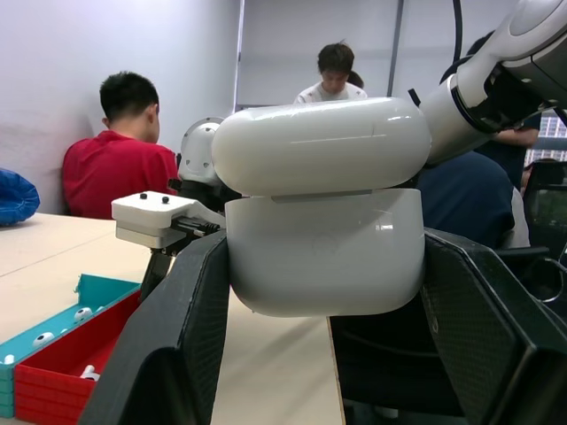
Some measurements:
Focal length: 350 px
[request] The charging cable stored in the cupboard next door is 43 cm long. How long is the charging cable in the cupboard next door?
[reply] 43 cm
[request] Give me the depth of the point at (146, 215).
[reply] 25.1 centimetres
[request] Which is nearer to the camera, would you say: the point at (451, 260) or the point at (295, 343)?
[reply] the point at (451, 260)
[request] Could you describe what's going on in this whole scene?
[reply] A gripper with dark jaws holds a glossy white rounded object above a pale table, with robot arm parts nearby. Teal and red containers with small white pieces sit at the lower left. Several people are in the room behind, including one in a red shirt facing away.
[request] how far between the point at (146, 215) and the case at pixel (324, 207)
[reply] 19.6 centimetres
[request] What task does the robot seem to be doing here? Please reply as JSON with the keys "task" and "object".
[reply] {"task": "holding or handling an object with a gripper", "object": "glossy white rounded two-part case"}
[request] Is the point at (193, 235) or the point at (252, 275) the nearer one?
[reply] the point at (252, 275)
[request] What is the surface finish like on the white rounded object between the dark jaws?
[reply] Smooth and glossy
